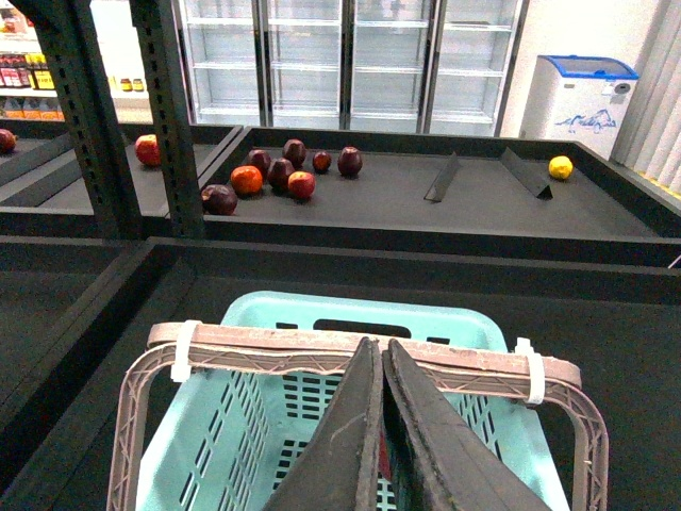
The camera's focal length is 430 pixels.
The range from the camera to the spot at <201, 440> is 357 millimetres.
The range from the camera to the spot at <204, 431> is 363 millimetres.
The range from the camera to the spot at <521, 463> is 323 millimetres.
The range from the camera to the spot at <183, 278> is 809 millimetres.
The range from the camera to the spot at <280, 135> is 1528 millimetres.
